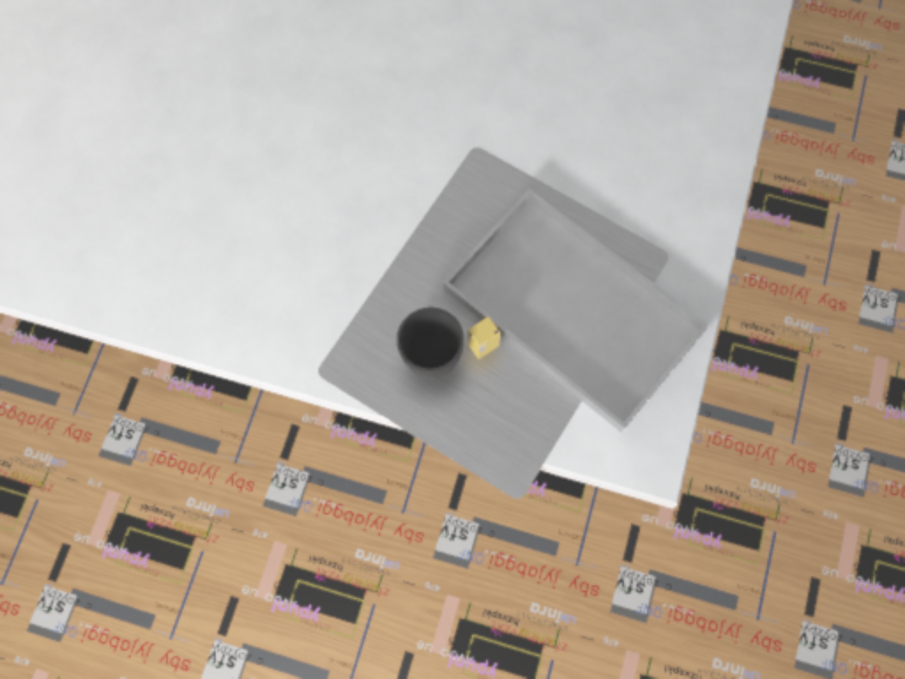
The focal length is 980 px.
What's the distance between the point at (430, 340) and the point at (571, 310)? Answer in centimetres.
16

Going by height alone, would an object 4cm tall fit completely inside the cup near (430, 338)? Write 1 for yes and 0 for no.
1

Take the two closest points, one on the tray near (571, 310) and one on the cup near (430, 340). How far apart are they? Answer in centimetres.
3

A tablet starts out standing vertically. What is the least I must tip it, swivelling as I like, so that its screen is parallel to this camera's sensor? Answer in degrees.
72

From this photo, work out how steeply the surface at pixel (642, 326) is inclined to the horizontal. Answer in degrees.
0

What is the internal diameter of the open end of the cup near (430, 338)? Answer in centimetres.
6

